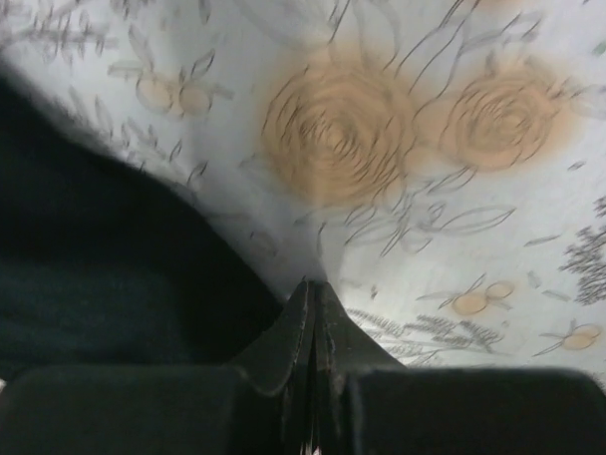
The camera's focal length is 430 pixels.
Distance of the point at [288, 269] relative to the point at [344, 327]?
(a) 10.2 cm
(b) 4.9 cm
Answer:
(b)
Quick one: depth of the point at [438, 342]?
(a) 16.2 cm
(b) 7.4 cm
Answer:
(a)
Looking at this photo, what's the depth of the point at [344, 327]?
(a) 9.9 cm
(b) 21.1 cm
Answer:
(a)
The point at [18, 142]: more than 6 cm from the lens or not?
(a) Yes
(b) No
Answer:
(a)
